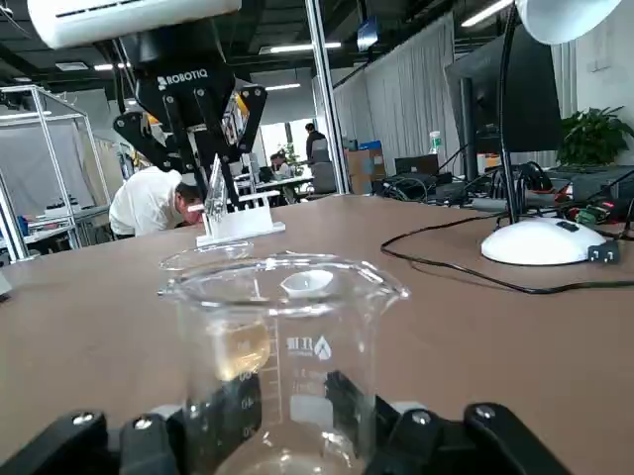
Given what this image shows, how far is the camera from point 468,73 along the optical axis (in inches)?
46.51

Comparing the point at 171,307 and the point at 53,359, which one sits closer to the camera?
the point at 53,359

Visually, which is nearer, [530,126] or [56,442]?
[56,442]

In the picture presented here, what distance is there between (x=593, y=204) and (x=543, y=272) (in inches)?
11.48

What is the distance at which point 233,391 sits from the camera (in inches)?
4.62

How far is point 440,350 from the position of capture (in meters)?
0.301

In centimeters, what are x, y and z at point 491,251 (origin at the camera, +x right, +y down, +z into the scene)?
(22.2, 1.6, 49.0)

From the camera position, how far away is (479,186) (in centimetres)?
109.2

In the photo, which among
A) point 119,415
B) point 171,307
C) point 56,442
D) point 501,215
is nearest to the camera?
point 56,442

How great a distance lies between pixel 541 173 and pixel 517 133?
328 mm

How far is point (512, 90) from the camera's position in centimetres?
101.9

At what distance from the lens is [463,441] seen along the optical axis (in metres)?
0.102

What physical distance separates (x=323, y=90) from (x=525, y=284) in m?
1.227

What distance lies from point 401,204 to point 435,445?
981 mm

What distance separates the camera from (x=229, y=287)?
0.164m

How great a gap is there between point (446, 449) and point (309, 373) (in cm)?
4.3

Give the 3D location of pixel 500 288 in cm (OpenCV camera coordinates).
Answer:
(19.0, 5.2, 39.9)

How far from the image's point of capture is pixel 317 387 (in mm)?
120

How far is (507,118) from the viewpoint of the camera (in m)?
1.081

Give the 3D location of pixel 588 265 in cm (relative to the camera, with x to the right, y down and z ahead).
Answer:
(29.4, 2.9, 41.4)

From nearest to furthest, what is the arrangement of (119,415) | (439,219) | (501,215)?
1. (119,415)
2. (501,215)
3. (439,219)

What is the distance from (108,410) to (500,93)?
535 mm

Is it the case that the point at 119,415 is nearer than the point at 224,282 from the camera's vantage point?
No
